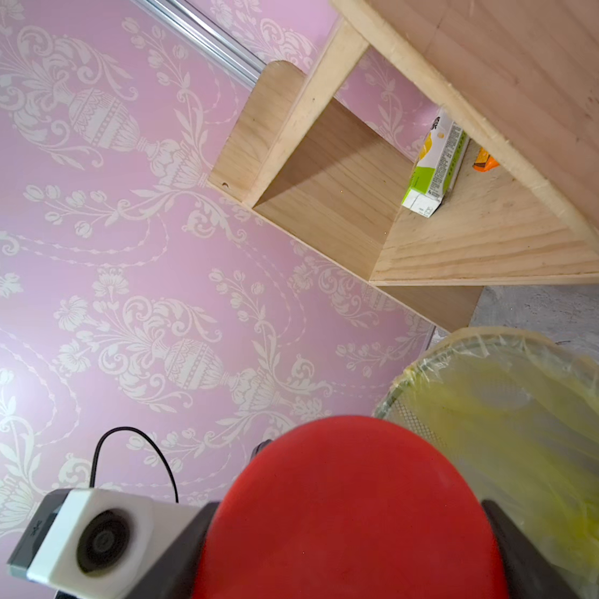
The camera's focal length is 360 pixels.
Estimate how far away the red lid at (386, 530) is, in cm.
7.8
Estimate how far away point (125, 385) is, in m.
0.606
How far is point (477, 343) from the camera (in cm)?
23.4
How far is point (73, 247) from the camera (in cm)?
57.0
